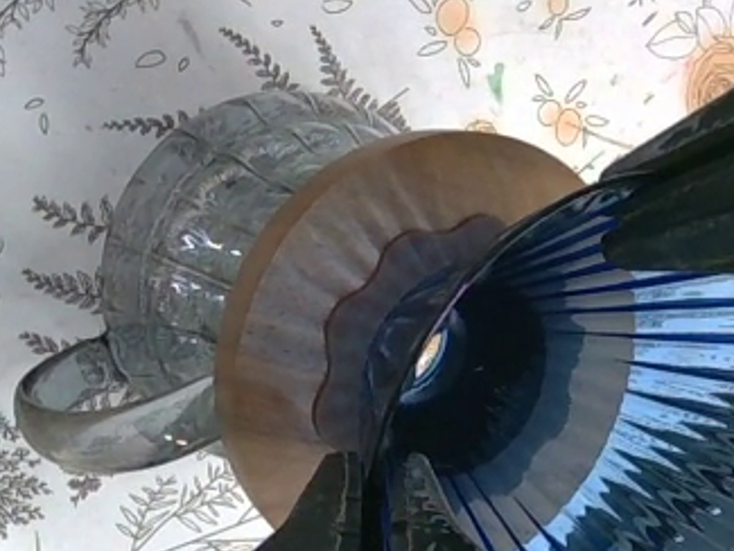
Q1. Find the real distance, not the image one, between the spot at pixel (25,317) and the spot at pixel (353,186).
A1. 12.5 centimeters

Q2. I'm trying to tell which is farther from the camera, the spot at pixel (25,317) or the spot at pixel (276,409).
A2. the spot at pixel (25,317)

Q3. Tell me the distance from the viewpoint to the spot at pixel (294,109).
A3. 26.0 centimeters

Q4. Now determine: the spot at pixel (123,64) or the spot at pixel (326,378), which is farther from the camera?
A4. the spot at pixel (123,64)

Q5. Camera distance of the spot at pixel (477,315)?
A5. 20.0 centimeters

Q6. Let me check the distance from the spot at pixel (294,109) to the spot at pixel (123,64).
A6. 4.8 centimeters

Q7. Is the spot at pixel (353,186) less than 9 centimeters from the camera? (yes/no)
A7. no

